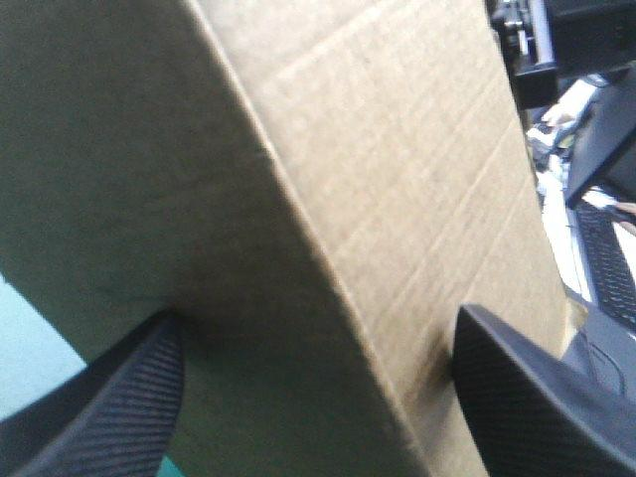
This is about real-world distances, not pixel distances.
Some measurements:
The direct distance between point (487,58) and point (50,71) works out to 13.9 cm.
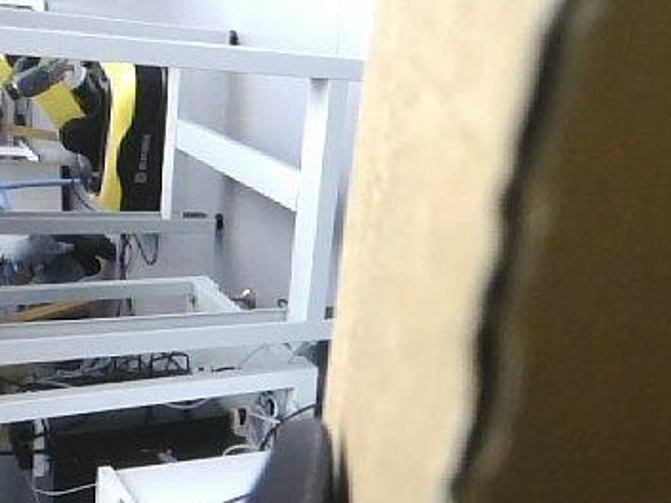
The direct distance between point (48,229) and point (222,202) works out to 59.6 cm.
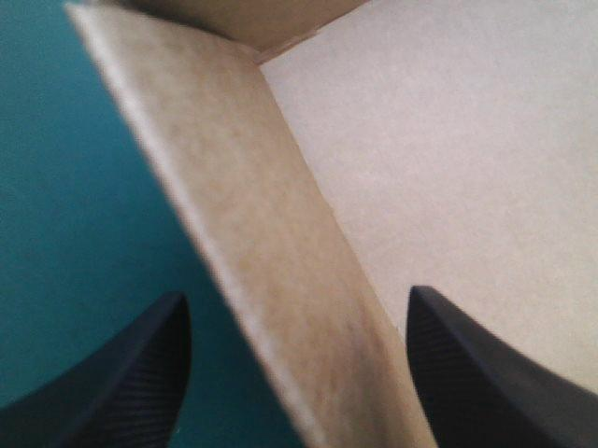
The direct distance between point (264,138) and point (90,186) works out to 7.6 cm.
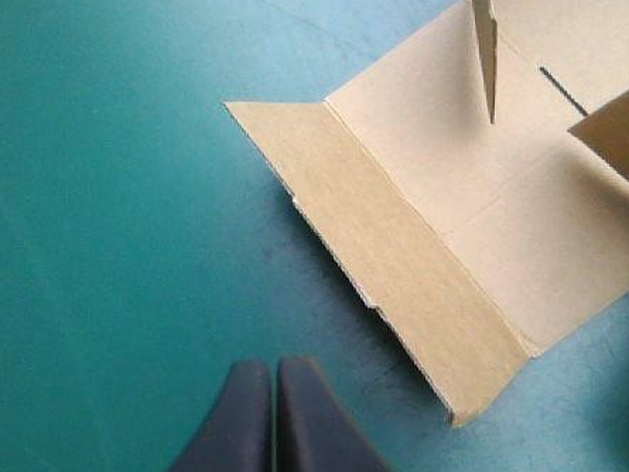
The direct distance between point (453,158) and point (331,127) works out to 6.6 cm.
